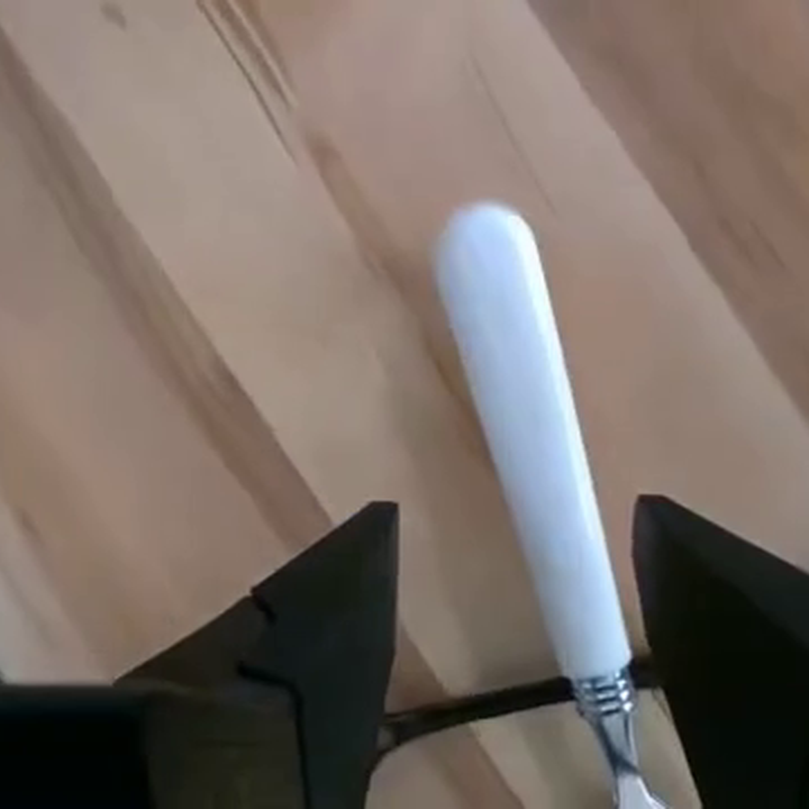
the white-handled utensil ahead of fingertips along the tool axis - 22 mm
